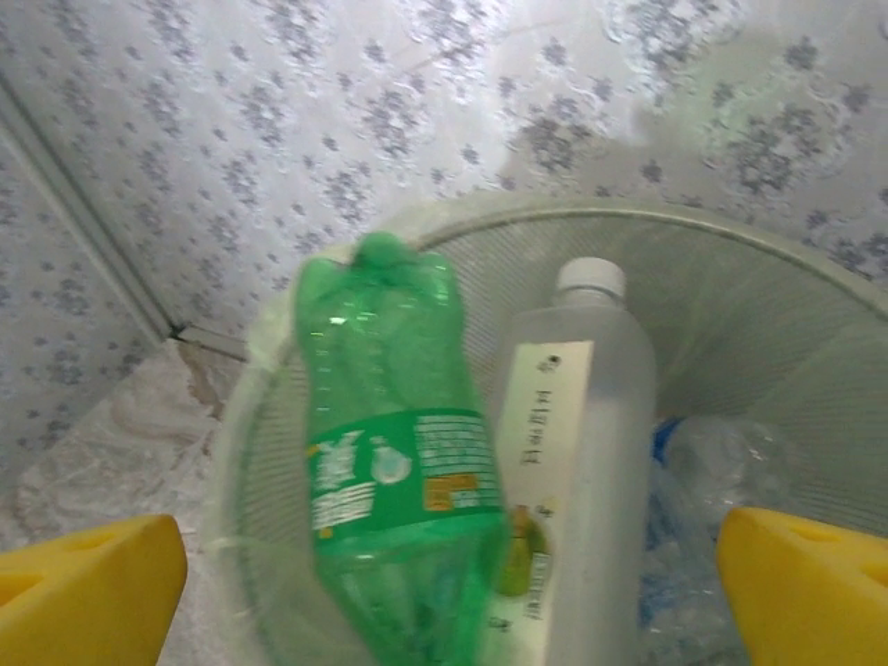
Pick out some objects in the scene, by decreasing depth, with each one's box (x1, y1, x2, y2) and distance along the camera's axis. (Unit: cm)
- mesh trash bin: [204, 196, 888, 666], 26.1 cm
- clear plastic bottle: [654, 415, 801, 541], 26.1 cm
- white plastic bottle: [483, 258, 655, 666], 19.7 cm
- green plastic bottle: [296, 233, 509, 666], 14.3 cm

